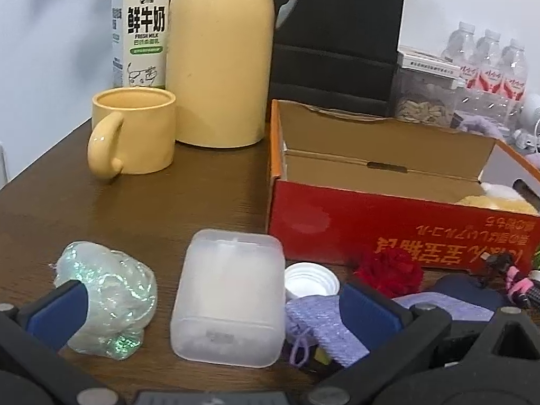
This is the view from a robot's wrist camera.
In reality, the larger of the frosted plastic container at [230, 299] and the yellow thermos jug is the yellow thermos jug.
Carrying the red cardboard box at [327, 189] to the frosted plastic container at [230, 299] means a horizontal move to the left in the frame.
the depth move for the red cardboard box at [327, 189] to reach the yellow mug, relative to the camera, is farther
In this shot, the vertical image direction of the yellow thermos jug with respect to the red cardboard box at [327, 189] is up.
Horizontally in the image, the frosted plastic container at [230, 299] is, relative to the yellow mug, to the right.
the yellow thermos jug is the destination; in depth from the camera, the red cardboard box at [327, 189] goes farther
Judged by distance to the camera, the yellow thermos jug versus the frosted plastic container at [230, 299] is farther.
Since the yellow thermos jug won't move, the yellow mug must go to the right in the image to meet it.
